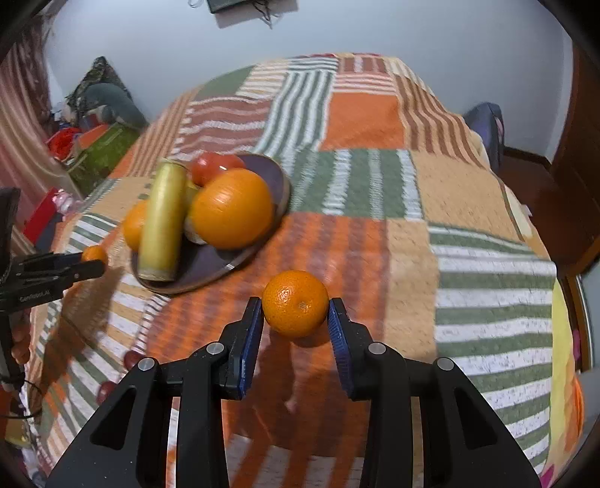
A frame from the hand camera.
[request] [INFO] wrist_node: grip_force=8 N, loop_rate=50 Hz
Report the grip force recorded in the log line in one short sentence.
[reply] The grip force is 8 N.
[request] Need depth of the spot at (315, 52) from the camera. Give it in centimeters. Just the number.
[reply] 84.4
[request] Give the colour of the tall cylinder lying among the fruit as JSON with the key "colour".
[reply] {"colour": "gold"}
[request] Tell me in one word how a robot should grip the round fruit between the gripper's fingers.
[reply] Gently
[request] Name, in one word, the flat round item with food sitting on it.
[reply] Plate
